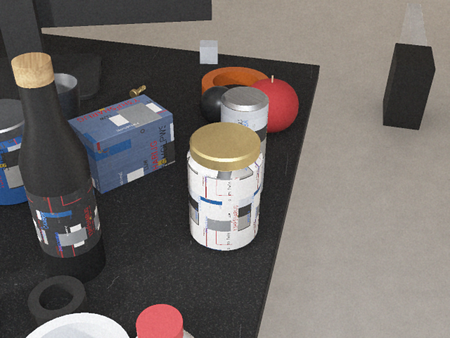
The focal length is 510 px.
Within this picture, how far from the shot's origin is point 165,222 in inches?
23.55

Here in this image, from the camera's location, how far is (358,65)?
2.899 metres

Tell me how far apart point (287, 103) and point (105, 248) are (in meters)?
0.319

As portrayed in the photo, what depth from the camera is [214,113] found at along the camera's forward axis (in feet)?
2.433

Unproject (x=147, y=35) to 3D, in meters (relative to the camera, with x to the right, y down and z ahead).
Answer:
(-0.487, -0.835, 3.221)

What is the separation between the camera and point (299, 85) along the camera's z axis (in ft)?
2.890

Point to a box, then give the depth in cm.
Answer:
(126,141), 62.3 cm

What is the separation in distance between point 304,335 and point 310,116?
48.50 inches

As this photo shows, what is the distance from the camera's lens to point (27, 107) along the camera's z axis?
41.7 cm

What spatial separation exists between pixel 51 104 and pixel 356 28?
10.567 feet

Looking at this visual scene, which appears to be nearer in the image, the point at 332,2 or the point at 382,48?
the point at 382,48

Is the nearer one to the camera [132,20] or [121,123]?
[121,123]

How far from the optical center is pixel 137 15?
84.2 centimetres

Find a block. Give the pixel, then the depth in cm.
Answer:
(209, 52), 93.3 cm

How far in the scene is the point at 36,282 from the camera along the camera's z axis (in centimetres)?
52.3

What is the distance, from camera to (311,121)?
240.3 centimetres

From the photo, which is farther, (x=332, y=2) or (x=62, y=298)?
(x=332, y=2)

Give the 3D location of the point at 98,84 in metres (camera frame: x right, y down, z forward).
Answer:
(-0.210, -0.139, 0.853)

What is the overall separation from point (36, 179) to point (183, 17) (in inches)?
19.60
